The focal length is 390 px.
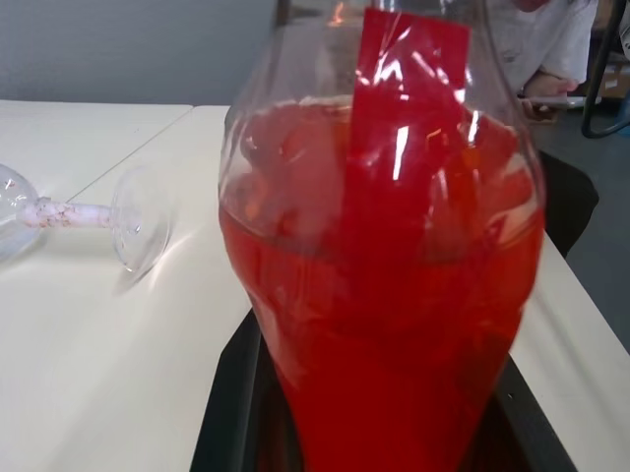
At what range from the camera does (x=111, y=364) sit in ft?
0.646

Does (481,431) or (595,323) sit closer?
(481,431)

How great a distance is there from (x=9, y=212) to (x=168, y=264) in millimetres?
105

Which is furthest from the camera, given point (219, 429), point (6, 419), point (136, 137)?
point (136, 137)

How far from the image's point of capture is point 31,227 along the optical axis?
24.2cm

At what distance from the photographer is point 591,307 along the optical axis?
0.233 m

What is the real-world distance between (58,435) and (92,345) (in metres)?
0.050

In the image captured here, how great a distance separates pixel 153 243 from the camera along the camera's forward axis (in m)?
0.280

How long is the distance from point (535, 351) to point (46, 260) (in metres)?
0.314

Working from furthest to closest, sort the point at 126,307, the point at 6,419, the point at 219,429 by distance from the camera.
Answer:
the point at 126,307
the point at 6,419
the point at 219,429

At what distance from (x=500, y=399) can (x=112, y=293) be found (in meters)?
0.238

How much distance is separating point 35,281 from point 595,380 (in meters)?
0.329

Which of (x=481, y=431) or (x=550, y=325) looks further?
(x=550, y=325)

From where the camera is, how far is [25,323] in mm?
220

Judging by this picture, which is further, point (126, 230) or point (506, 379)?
point (126, 230)

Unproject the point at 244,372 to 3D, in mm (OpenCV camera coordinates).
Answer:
(-12, 22, 63)

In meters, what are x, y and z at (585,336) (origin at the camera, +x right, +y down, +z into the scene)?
(0.149, 0.055, 0.214)

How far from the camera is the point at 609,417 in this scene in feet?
0.573

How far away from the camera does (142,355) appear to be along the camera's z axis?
0.202 m

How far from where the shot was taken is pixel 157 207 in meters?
0.320

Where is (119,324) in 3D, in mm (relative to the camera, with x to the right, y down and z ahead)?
(-113, 49, 220)

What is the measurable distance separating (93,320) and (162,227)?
94 mm

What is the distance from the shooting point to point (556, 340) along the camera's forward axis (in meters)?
0.212
